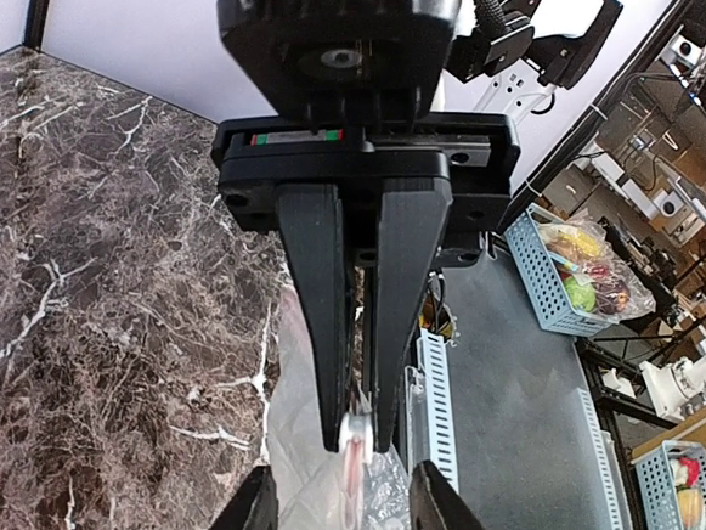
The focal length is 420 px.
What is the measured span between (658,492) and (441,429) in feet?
1.76

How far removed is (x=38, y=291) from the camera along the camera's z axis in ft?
1.01

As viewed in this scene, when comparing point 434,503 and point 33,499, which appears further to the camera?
point 33,499

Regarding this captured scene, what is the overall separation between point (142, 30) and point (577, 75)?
66.3cm

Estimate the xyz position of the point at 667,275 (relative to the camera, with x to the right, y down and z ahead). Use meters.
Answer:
(3.232, 0.113, 3.444)

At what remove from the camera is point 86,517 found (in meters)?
0.22

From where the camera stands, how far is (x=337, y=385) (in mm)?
115

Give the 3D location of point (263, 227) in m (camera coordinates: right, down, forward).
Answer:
(-0.035, -0.014, 0.159)

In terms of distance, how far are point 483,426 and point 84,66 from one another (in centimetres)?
88.9

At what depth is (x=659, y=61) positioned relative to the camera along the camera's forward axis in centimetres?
56.1

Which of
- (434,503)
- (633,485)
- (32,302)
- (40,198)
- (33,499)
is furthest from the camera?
(633,485)

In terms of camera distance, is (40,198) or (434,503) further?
(40,198)

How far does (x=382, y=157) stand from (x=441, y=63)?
2.19 inches

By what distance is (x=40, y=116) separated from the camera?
1.432 ft

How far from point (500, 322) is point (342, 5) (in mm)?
683

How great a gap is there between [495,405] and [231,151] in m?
0.52

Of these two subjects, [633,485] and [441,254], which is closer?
[441,254]

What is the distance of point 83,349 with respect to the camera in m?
0.30

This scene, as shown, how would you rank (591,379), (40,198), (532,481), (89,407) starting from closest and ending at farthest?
1. (89,407)
2. (40,198)
3. (532,481)
4. (591,379)

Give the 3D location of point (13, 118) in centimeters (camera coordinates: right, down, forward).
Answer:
(-45.5, -19.8, 40.7)

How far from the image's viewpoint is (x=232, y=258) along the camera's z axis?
466mm

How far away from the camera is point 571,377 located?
2.247ft

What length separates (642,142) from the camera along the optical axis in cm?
65.8
